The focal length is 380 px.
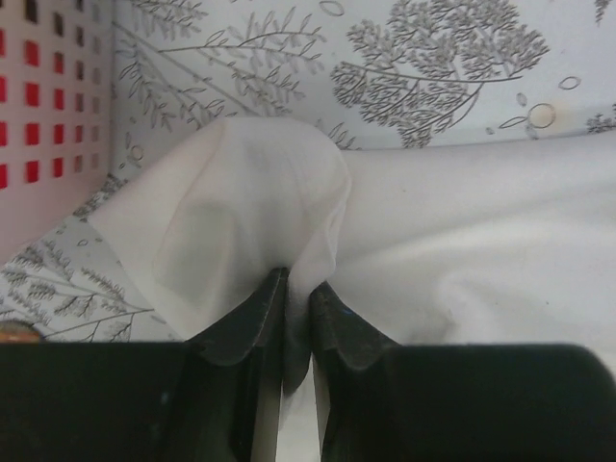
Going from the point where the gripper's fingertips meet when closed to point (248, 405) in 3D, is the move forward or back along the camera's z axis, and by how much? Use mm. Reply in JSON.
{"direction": "back", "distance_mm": 94}

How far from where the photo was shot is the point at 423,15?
0.137m

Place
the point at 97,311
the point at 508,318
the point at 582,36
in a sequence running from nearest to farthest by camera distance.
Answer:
the point at 582,36
the point at 508,318
the point at 97,311

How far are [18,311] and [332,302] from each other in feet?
0.598

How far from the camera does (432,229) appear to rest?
0.486 ft

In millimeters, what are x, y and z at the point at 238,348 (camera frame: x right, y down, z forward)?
(-12, 23, 74)

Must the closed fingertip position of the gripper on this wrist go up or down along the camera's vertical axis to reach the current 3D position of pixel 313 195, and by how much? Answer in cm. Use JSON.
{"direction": "up", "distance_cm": 3.3}

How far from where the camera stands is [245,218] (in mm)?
153

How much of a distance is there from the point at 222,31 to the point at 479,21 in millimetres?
97

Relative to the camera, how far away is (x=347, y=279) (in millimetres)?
158

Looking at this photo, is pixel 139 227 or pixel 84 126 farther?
pixel 139 227

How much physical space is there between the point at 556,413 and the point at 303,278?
104 millimetres

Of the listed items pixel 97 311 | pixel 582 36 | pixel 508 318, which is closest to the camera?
pixel 582 36

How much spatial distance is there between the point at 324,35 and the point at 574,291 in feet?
0.457

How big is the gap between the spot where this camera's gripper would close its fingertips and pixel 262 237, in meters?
0.023

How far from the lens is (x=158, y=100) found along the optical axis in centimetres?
16.0

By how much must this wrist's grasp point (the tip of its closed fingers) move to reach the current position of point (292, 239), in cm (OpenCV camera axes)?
(-0.2, -1.6, 0.7)

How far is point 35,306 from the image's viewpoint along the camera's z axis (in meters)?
0.194

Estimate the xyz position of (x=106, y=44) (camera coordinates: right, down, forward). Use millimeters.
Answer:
(-77, -76, 149)

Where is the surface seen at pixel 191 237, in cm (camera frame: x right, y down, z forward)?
(-4.6, 0.1, 15.8)

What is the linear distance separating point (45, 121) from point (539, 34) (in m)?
0.169

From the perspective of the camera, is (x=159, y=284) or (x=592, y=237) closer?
(x=592, y=237)

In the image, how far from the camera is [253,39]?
0.486 ft

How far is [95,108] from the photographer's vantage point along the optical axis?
0.148m

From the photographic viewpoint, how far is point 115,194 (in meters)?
0.165

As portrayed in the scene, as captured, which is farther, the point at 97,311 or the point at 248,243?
the point at 97,311

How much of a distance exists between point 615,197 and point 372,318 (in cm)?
10.1
